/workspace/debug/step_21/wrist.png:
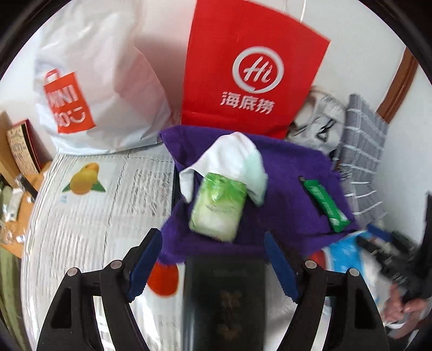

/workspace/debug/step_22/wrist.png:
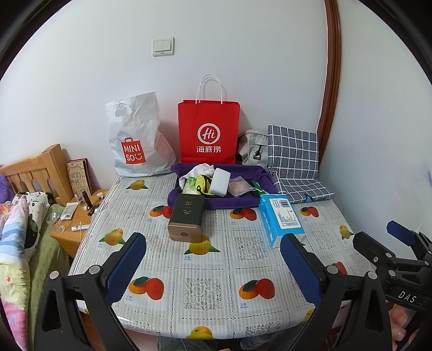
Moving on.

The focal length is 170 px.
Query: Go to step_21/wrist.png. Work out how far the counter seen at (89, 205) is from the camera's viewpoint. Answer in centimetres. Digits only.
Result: 19.6
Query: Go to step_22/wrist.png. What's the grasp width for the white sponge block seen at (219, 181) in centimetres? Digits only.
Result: 5.3
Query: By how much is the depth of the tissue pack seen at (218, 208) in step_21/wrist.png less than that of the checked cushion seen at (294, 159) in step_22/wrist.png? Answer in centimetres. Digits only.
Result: 42.7
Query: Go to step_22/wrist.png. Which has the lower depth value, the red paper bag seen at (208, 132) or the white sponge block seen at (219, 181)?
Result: white sponge block
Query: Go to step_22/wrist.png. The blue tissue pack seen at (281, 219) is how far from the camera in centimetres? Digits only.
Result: 41.0
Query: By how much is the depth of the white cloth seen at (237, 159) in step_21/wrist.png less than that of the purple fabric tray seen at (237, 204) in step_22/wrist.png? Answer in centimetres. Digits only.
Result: 26.1
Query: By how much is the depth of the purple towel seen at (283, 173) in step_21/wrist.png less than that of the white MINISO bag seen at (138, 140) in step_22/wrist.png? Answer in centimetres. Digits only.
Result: 20.0
